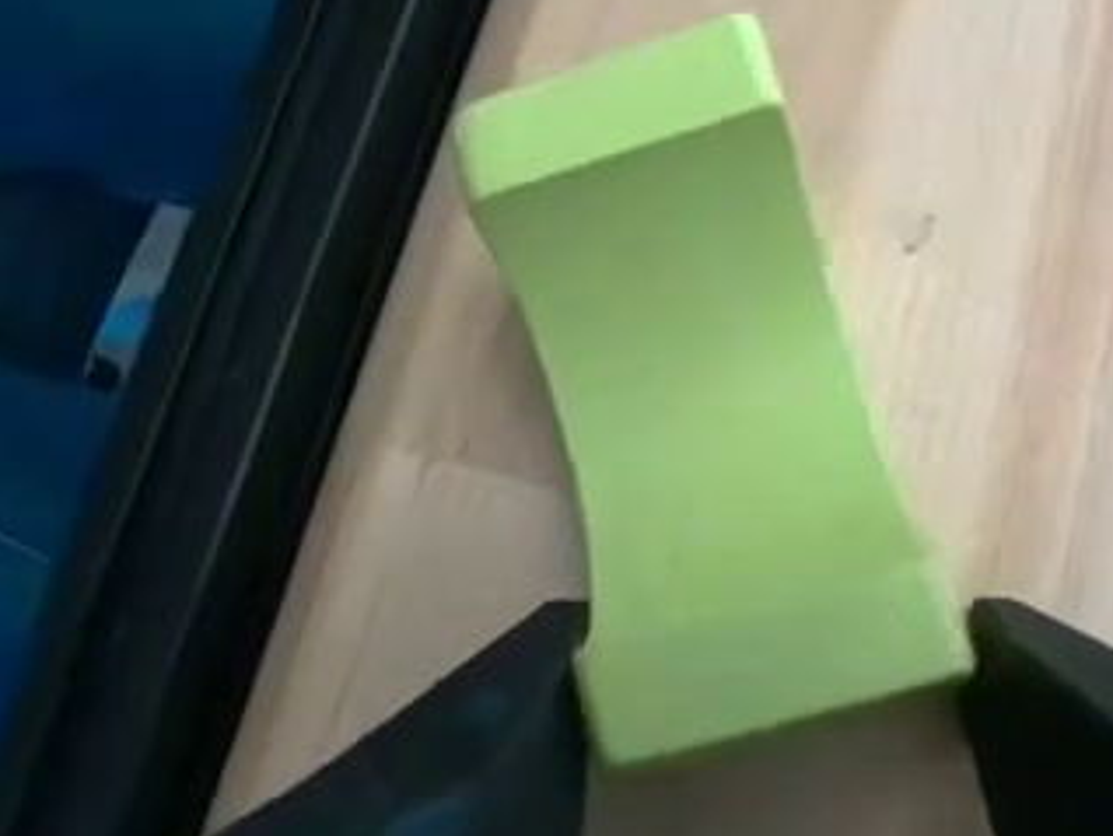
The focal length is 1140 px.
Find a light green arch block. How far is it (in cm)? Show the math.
Pixel: (684, 341)
Opposite edges: (614, 55), (788, 722)
Size in pixels = sqrt((788 - 614)^2 + (722 - 55)^2) = 689 px
Physical size: about 5.8 cm
Distance = focal length * physical size / size in pixels = 1140 * 5.8 / 689 = 9.6 cm
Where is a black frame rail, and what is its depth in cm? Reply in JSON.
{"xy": [299, 306], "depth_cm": 12.5}
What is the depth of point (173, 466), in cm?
12.4
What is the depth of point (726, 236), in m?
0.100
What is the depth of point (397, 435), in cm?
12.5
